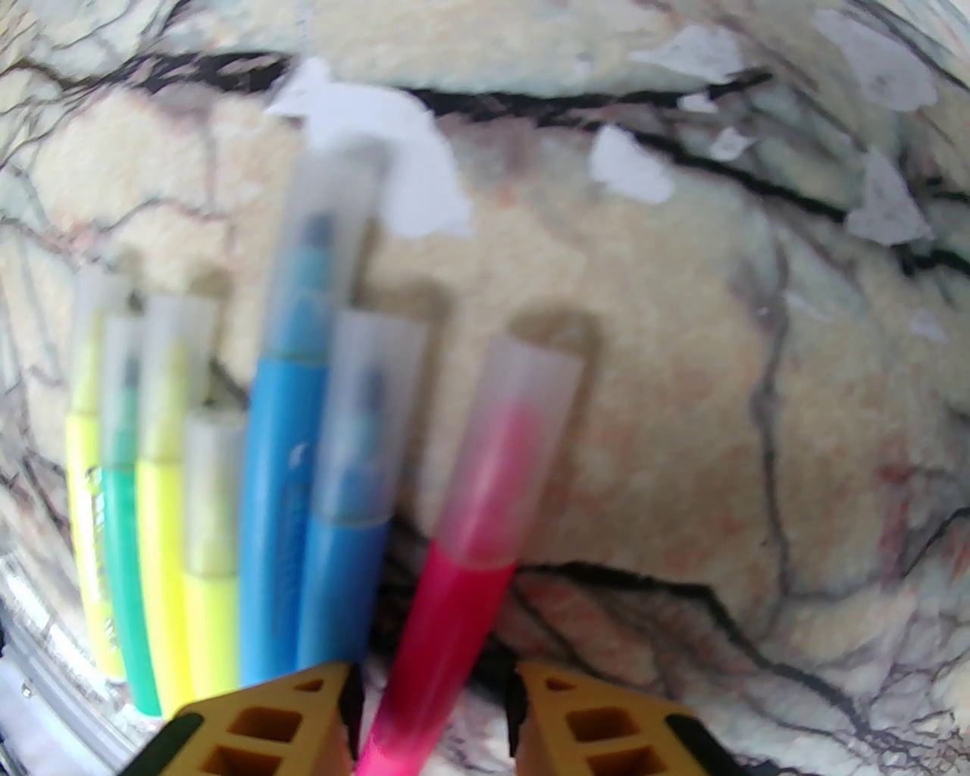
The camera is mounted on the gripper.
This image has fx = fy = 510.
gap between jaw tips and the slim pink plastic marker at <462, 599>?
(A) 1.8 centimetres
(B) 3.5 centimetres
(A) 1.8 centimetres
